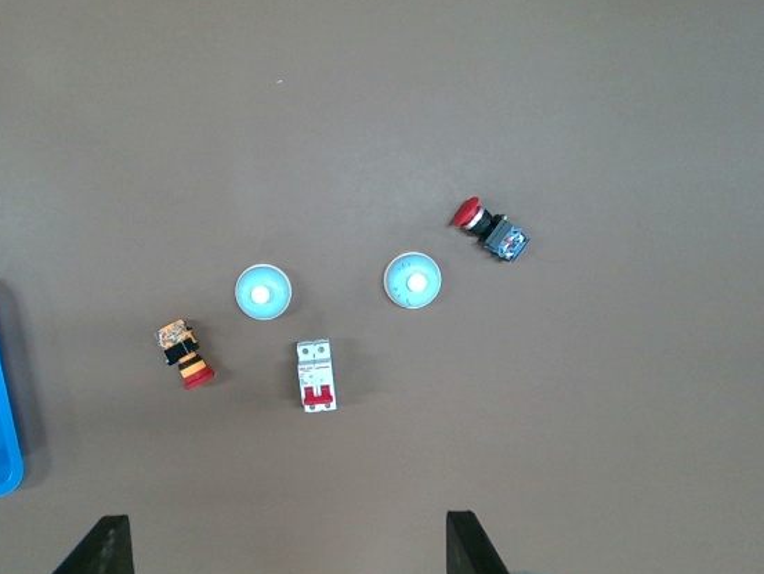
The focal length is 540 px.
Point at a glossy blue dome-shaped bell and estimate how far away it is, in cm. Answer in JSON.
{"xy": [412, 277], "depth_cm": 58.2}
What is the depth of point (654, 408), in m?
0.638
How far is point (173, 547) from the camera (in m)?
0.676
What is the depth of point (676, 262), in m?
0.609
